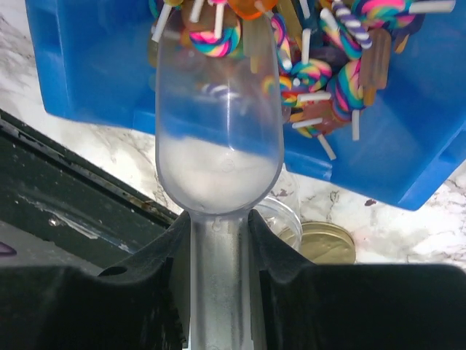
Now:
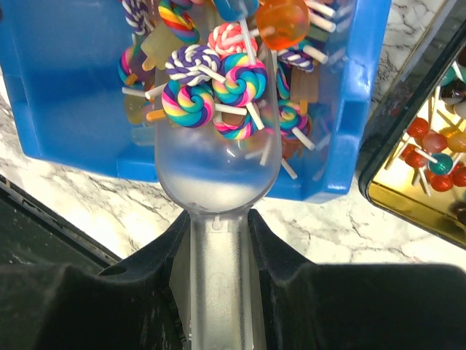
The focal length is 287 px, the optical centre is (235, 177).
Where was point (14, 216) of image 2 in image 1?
[13, 152]
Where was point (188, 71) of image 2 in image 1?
out of view
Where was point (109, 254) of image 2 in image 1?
[128, 191]
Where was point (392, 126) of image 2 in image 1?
out of view
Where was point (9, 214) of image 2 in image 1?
[6, 149]
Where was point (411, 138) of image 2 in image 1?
out of view
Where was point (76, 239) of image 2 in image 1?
[90, 176]
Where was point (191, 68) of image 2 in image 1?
out of view
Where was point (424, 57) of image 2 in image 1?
out of view
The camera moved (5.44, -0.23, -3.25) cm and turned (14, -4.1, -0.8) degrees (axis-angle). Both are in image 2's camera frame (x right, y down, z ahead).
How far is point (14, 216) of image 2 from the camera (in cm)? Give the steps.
Same point in image 1: (13, 152)
Lens distortion: small
Without the rotation = (13, 152) rotated by (-14, 4.1, 0.8) degrees = (43, 219)
Shift in x = 43 − 14 = 29 px
Pixels from centre = 43 − 235 = -192 px
Depth = (focal length × move right − pixels from centre × move ahead) ÷ shift = (287 × 5.44 − (-192) × (-3.25)) ÷ 29 = (1561.28 − 624) ÷ 29 = 937.28 ÷ 29 = 32.3 cm
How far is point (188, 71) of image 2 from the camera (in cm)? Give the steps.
Same point in image 1: out of view, so can't triangulate
Depth ≈ 13.1 cm
